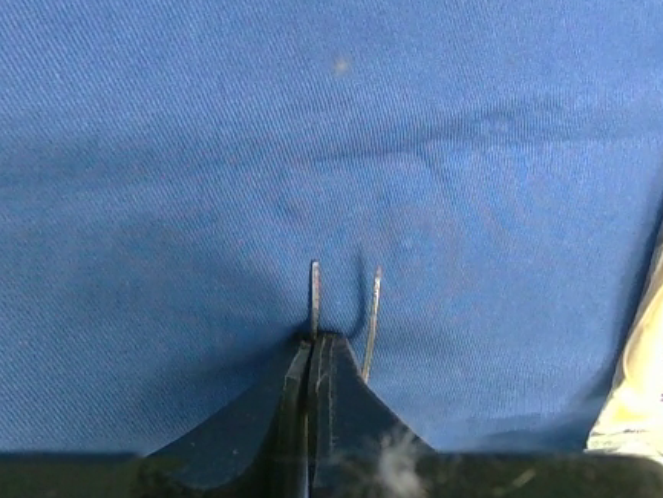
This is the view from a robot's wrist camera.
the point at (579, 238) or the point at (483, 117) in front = point at (483, 117)
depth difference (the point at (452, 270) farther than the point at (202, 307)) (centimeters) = 2.2
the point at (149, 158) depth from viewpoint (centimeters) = 10.9
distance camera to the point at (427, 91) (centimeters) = 12.4
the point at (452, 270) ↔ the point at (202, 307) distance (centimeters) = 6.1
